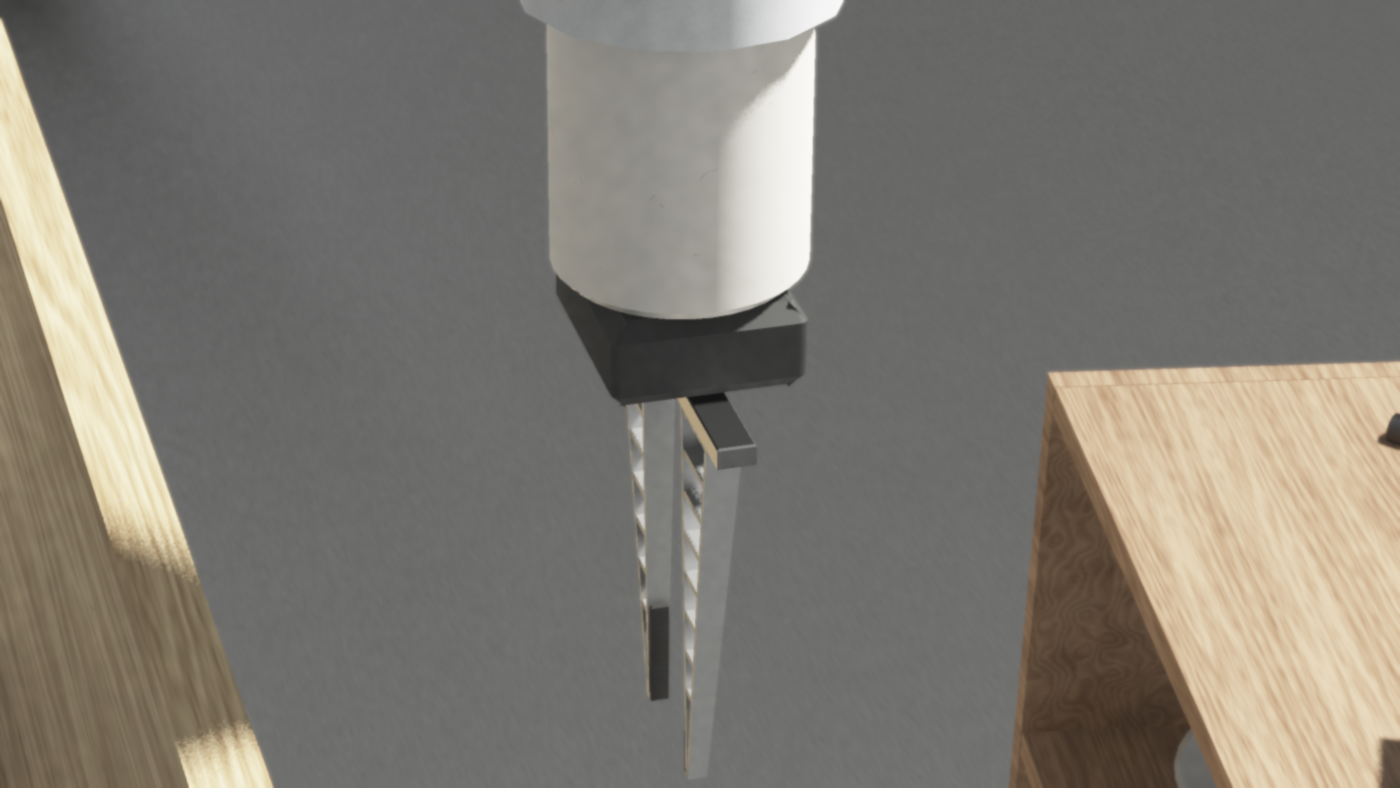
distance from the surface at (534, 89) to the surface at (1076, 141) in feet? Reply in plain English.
~2.0 ft
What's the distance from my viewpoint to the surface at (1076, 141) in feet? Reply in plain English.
Somewhere near 12.9 ft.
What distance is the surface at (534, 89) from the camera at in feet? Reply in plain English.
Its depth is about 13.1 ft.
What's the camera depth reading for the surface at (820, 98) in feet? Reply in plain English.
Somewhere near 13.1 ft.
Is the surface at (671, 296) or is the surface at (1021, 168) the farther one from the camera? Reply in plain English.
The surface at (1021, 168).
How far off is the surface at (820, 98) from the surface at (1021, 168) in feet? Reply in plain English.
About 0.9 ft, straight-line.
